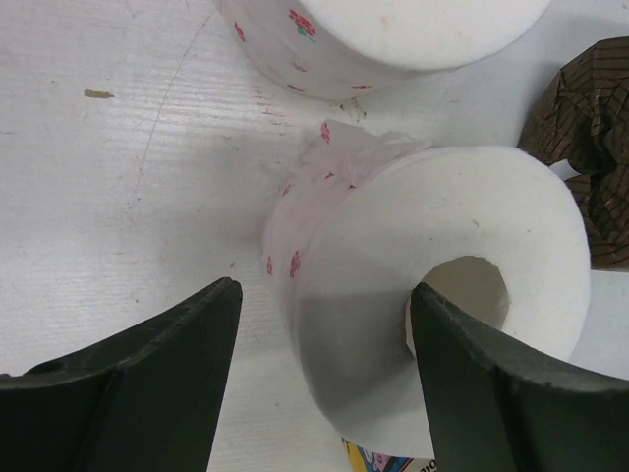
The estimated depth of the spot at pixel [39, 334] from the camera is 22 cm.
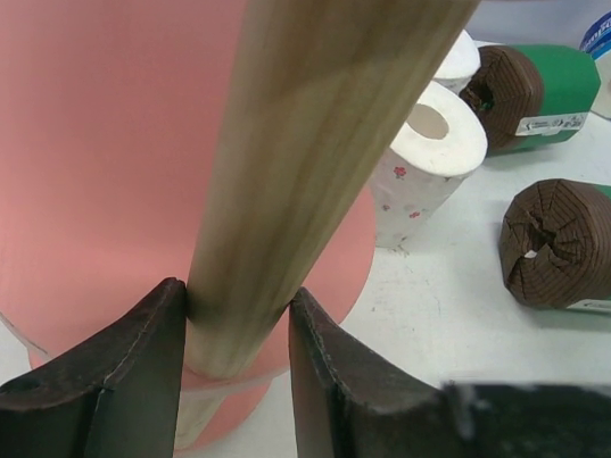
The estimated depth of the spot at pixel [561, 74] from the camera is 54 cm.
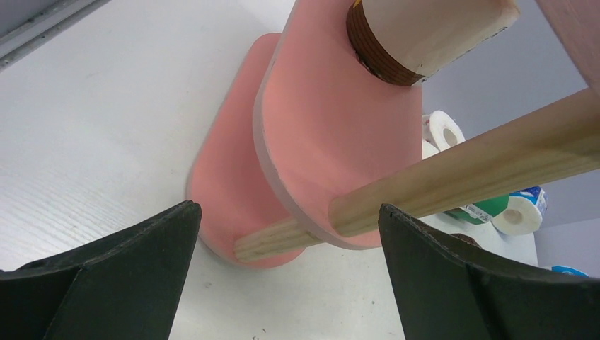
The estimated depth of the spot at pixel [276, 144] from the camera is 21 cm.
